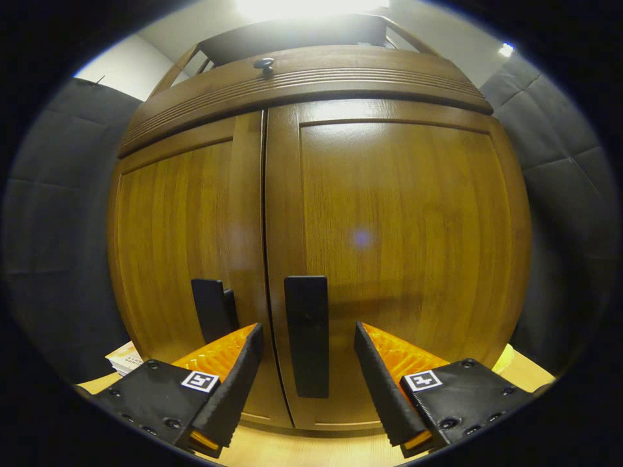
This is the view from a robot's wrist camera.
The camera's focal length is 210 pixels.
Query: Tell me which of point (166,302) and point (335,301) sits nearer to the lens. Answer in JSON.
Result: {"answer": "point (335,301)"}
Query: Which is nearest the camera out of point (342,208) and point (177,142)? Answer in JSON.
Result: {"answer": "point (342,208)"}
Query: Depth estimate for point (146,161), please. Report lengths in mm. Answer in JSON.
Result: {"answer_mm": 198}
